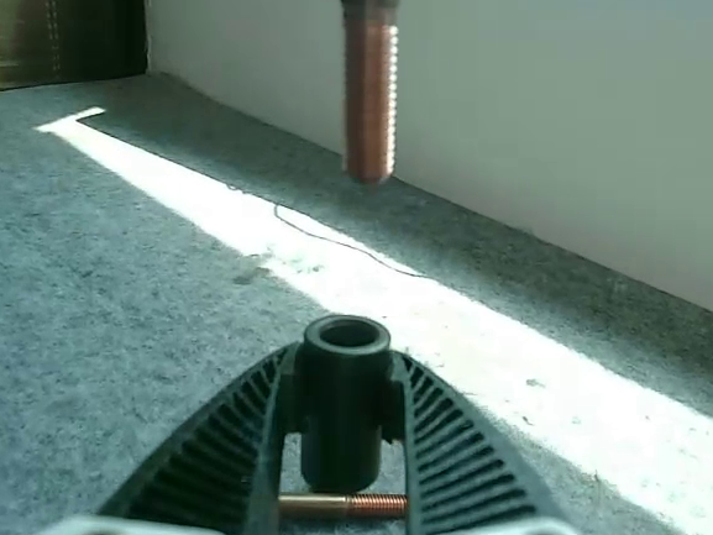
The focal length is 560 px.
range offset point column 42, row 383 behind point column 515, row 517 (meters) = 0.20
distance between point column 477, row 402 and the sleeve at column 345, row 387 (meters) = 0.20
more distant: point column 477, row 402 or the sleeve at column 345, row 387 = point column 477, row 402
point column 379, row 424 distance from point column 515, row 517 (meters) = 0.05
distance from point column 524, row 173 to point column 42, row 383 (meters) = 0.37
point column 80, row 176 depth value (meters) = 0.46
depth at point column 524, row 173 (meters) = 0.46
